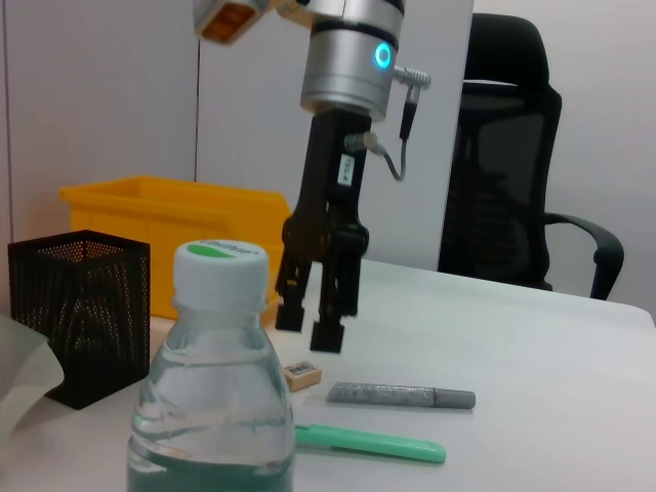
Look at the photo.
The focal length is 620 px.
| foreground pick, the surface at [509, 290] vs the surface at [452, 343] | the surface at [452, 343] |
| the surface at [604, 30] depth from viewpoint | 224.7 centimetres |
| the surface at [631, 448] camera distance | 45.2 centimetres |
| distance from the surface at [633, 46] to the surface at [194, 414] | 246.3 centimetres |
| the surface at [194, 414] camera depth | 20.8 centimetres |
| the surface at [212, 378] camera range | 20.8 centimetres |
